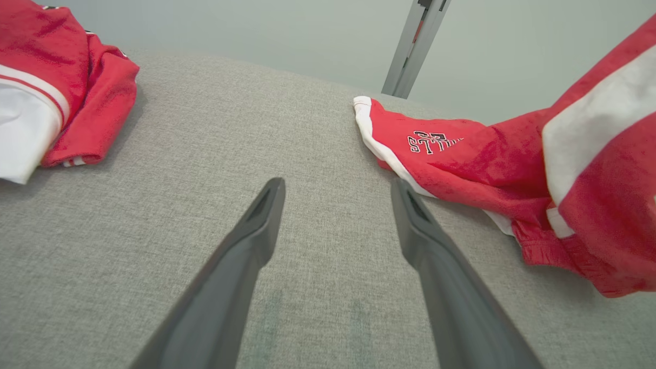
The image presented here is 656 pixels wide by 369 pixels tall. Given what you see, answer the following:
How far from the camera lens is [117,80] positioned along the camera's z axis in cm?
20.1

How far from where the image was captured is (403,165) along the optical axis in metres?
0.220

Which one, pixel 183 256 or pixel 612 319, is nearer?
pixel 183 256

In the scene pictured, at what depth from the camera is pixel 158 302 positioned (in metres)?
0.137

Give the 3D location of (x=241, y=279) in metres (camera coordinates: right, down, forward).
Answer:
(-0.022, 0.024, 0.069)

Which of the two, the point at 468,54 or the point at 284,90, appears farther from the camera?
the point at 468,54

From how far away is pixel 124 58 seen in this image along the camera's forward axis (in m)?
0.237

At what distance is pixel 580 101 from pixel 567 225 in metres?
0.083

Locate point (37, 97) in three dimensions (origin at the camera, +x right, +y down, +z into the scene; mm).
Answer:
(-202, -60, 171)

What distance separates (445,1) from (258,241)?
0.681m

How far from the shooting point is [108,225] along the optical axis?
0.513ft

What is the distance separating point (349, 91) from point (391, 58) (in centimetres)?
33.5

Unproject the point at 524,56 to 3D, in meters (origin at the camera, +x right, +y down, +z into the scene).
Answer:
(0.481, -0.312, 0.612)

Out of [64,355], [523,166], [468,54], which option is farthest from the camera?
[468,54]

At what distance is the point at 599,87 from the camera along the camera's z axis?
143mm

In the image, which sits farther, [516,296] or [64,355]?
[516,296]

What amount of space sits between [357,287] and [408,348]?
1.64 inches

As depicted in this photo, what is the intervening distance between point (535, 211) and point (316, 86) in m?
0.281

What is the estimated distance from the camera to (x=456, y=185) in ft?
0.683

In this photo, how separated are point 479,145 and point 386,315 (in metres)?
0.162

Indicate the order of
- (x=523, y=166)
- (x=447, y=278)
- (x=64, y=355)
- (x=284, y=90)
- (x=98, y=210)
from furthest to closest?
(x=284, y=90) > (x=523, y=166) > (x=98, y=210) > (x=64, y=355) > (x=447, y=278)

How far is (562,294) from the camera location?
0.187 metres

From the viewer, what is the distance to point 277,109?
0.915 ft
